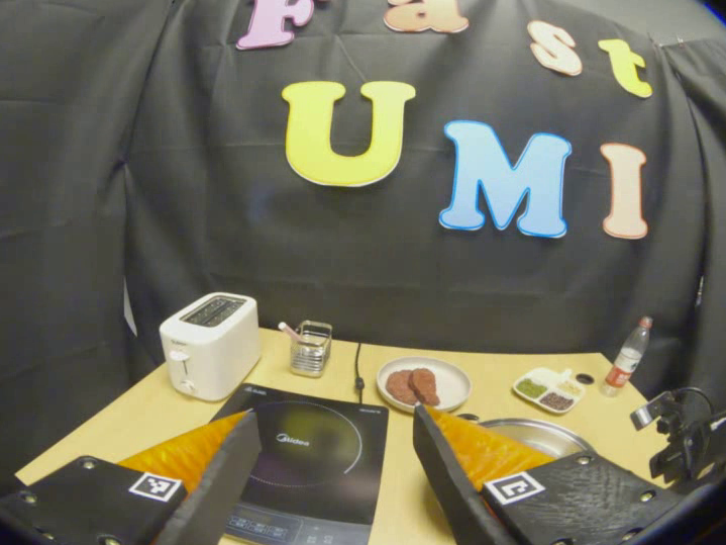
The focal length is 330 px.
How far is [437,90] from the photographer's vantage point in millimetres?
726

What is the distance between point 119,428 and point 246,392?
27.4 centimetres

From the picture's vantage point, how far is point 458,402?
0.612 m

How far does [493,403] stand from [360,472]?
0.390 m

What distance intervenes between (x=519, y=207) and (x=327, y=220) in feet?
1.745

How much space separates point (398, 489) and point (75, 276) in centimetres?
96.8

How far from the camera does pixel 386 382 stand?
69.3 cm

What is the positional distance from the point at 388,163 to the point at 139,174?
79.6 centimetres

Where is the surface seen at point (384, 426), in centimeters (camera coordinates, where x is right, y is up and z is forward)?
(4.2, -30.4, 50.5)

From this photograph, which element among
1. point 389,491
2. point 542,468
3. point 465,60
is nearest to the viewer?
point 542,468

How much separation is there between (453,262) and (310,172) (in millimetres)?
472

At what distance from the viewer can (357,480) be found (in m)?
0.369

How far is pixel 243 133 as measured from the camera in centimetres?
79.3

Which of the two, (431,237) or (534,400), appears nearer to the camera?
(534,400)

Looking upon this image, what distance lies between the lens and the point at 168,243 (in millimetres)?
887

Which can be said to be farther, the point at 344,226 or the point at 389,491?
the point at 344,226

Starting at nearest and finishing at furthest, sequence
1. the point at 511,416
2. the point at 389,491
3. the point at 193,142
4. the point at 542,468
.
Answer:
the point at 542,468
the point at 389,491
the point at 511,416
the point at 193,142

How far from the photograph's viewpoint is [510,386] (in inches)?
27.68

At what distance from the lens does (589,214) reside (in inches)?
30.64

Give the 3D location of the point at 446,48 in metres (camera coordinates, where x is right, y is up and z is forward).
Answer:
(0.256, 0.711, 0.681)

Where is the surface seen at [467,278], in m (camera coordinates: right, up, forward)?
(0.289, -0.021, 0.862)

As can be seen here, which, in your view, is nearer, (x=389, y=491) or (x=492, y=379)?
(x=389, y=491)

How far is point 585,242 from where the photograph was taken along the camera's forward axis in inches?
31.56
